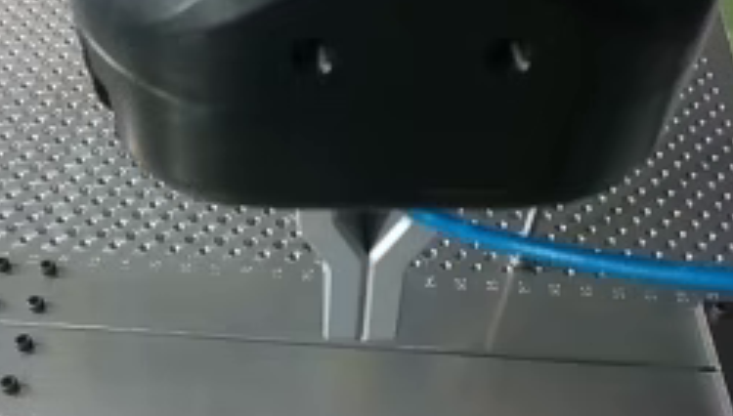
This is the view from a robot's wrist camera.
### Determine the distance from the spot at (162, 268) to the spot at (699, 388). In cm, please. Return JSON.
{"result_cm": 33.6}

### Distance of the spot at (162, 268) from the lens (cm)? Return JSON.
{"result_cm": 56.9}

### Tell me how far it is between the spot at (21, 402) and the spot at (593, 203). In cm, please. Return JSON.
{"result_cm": 40.2}

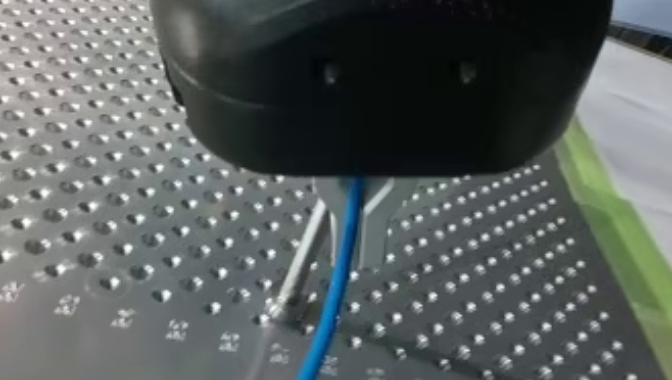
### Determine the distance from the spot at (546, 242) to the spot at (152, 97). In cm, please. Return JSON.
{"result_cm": 24.2}

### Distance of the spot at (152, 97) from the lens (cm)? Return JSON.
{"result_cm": 34.7}

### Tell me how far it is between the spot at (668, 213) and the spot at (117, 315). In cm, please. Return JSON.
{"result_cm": 39.7}

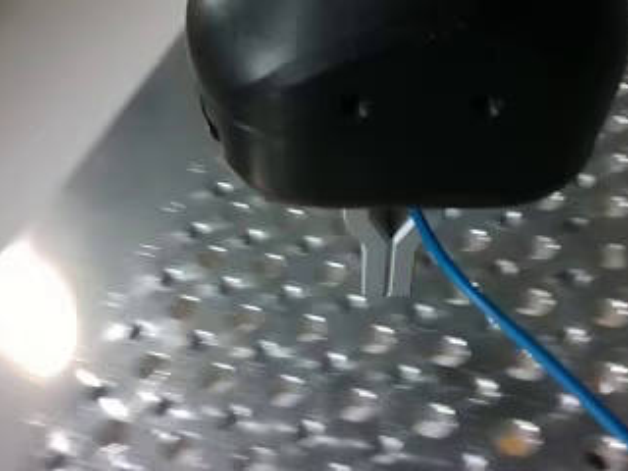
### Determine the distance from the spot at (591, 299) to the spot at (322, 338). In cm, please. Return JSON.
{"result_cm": 7.6}

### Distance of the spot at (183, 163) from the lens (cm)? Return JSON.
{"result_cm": 22.8}

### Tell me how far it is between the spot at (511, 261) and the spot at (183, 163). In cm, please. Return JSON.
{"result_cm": 12.5}

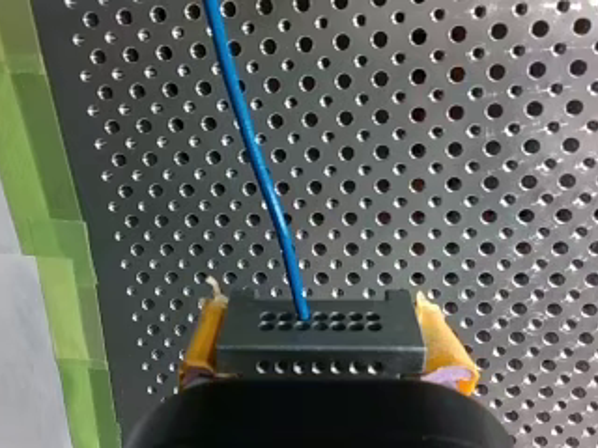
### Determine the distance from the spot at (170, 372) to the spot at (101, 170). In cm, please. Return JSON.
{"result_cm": 15.0}

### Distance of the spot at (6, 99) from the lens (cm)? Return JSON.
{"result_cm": 34.8}

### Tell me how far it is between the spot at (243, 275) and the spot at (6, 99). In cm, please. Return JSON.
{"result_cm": 17.8}

